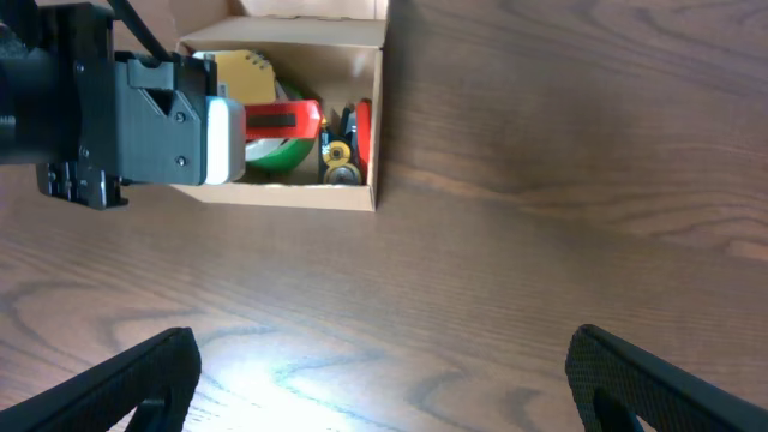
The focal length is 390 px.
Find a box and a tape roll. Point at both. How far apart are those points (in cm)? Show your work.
Box: at (318, 36), depth ≈ 38.5 cm
Tape roll: at (342, 174), depth ≈ 40.2 cm
Offset across the image ≈ 13.7 cm
Depth offset = 40.2 - 38.5 = 1.7 cm
Distance = √(offset across the image² + depth offset²) = √(13.7² + 1.7²) = 13.8 cm
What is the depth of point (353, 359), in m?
0.395
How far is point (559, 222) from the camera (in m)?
0.422
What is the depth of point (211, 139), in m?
0.181
